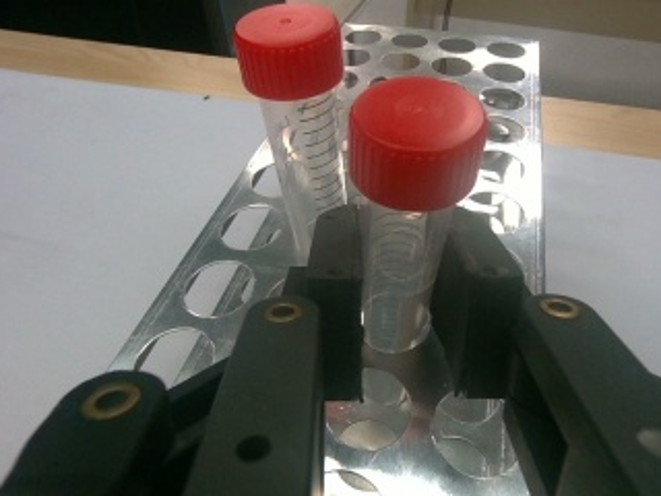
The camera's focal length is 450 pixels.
A straight line from point (529, 153) to the metal rack at (238, 280) would be 110 mm long.
The distance from the camera to the metal rack at (238, 280) is 115 mm.
Out of point (498, 60) and point (560, 457), the one further from the camera is point (498, 60).
Along the camera's viewing axis, point (118, 246) is 240 mm out.
From where the picture was taken, point (517, 410) is about 75 mm away.
